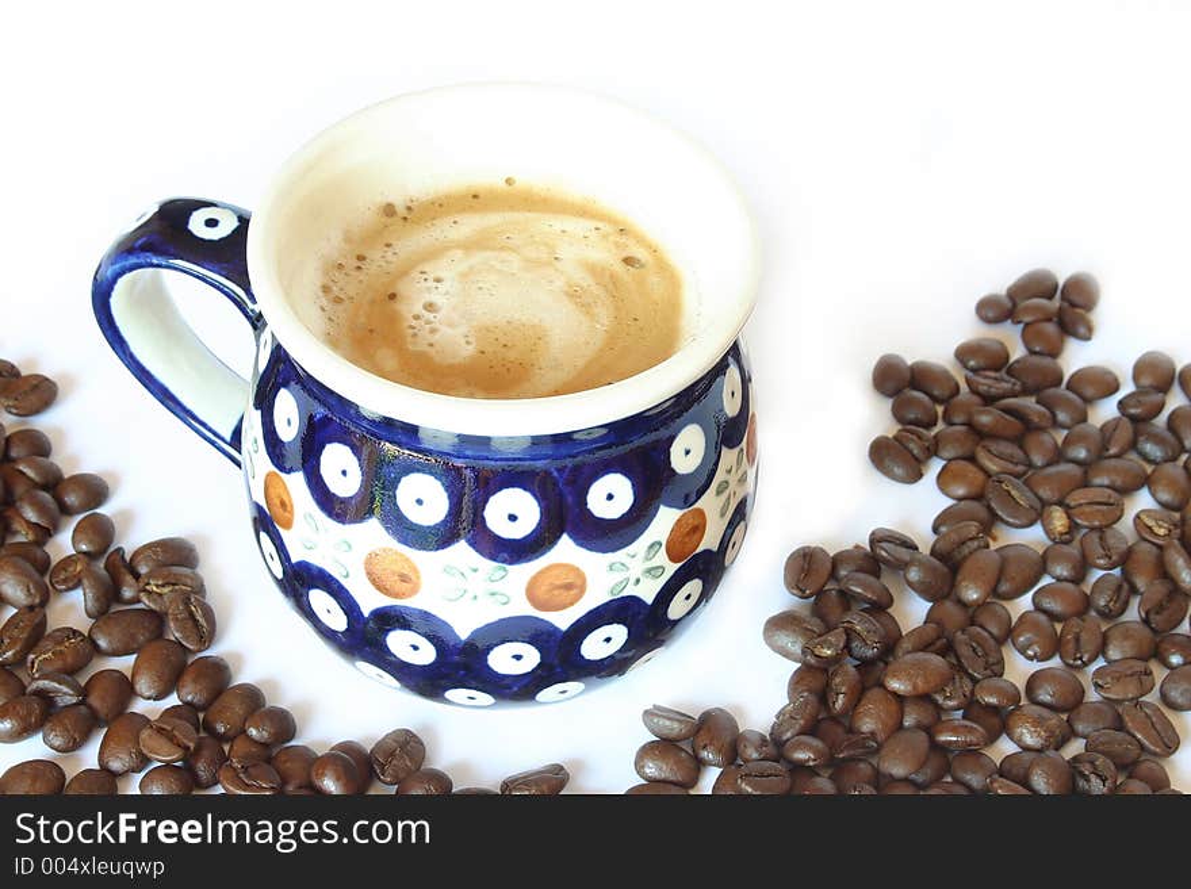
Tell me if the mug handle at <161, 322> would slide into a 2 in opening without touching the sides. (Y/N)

Y

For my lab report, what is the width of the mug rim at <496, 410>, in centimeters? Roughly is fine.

7 cm

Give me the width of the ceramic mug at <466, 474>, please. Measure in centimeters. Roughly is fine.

11 cm

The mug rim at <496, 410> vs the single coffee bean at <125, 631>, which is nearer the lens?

The mug rim

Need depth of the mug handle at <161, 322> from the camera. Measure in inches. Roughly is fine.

16 in

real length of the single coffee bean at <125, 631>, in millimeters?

13 mm

